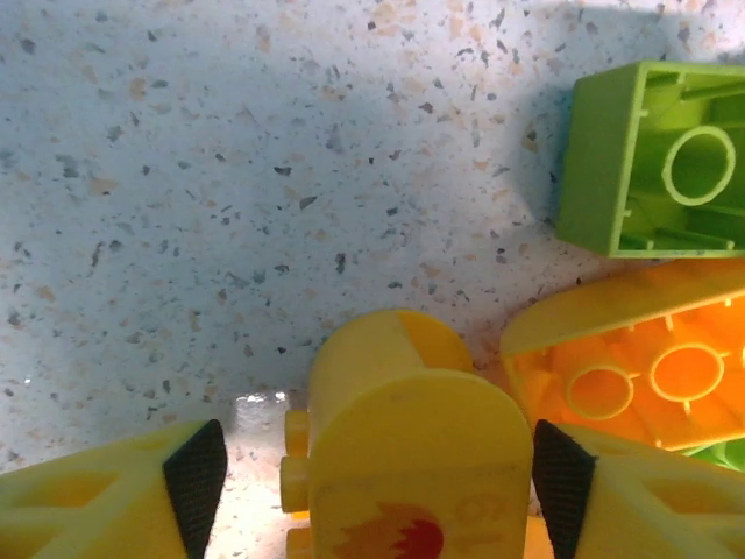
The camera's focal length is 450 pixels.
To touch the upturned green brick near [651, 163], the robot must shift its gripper 0.047 m right, 0.055 m up and 0.013 m forward.
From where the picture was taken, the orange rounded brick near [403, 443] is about 0.072 m away.
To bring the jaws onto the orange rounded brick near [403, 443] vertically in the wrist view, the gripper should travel 0.017 m up.
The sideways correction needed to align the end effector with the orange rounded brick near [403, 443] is 0.004 m right.
